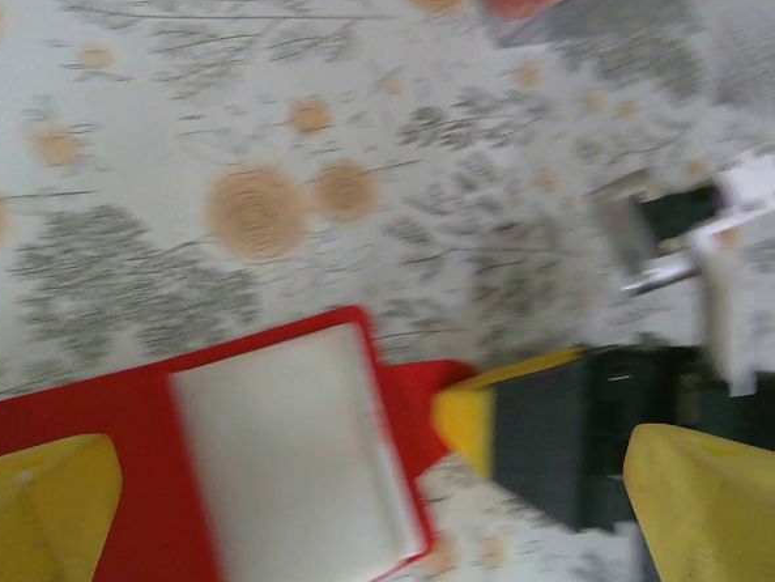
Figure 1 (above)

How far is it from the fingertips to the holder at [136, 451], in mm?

I'd put it at 122 millimetres.

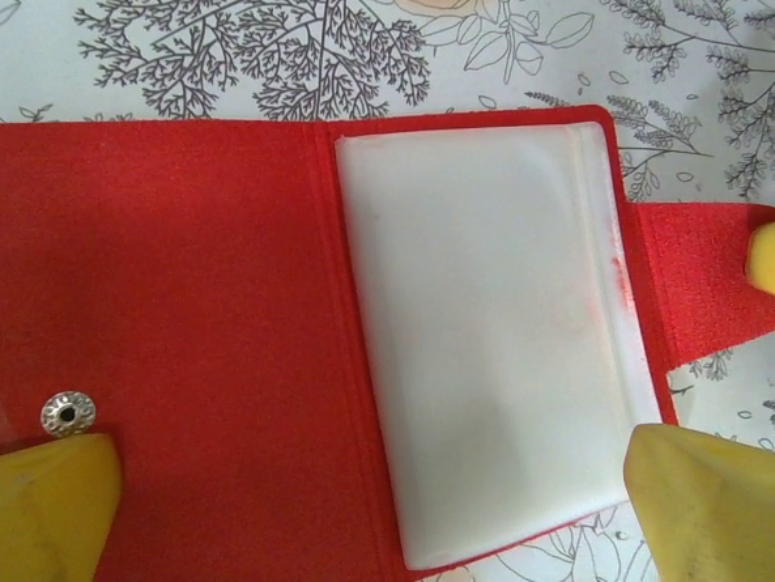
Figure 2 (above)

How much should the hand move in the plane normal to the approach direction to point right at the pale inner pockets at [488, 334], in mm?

Jog 30 millimetres to the right and 0 millimetres up.

